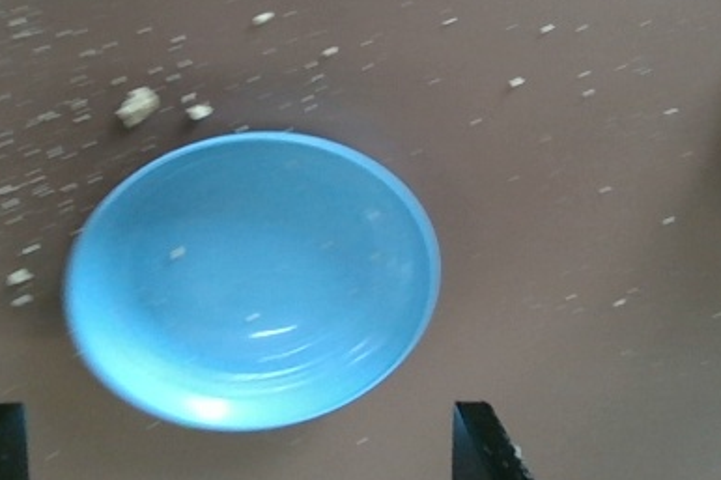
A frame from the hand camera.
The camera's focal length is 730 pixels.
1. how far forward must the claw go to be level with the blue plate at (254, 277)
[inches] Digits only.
9.5
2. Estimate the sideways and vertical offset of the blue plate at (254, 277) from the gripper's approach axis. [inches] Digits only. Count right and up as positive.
[-0.4, -1.3]
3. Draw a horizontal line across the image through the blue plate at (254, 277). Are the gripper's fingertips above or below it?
below
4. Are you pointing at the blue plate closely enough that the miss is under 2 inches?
yes
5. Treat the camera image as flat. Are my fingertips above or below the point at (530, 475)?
above
